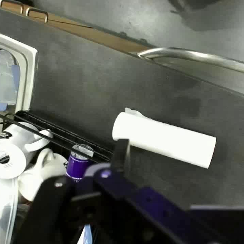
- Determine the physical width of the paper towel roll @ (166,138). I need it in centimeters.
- Around 6.3 centimeters.
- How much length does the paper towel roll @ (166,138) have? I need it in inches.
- Around 8.2 inches.
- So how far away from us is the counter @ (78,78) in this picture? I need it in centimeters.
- Around 58.7 centimeters.
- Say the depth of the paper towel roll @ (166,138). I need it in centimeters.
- Around 50.5 centimeters.
